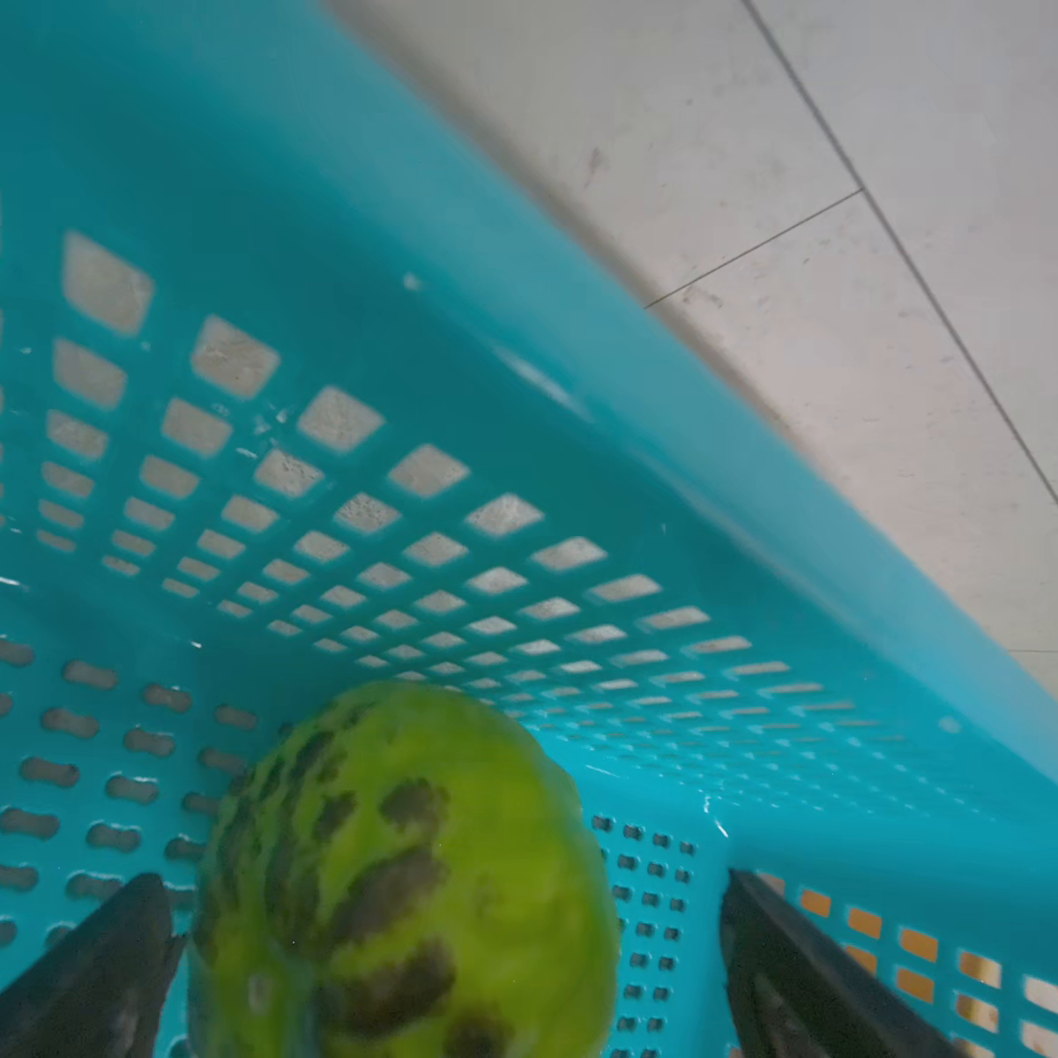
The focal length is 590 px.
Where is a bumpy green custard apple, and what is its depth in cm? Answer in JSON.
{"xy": [406, 927], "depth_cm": 7.4}
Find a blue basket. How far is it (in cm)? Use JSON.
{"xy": [153, 413], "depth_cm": 6.5}
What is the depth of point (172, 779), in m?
0.121
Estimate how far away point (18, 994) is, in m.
0.068
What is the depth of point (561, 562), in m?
0.078
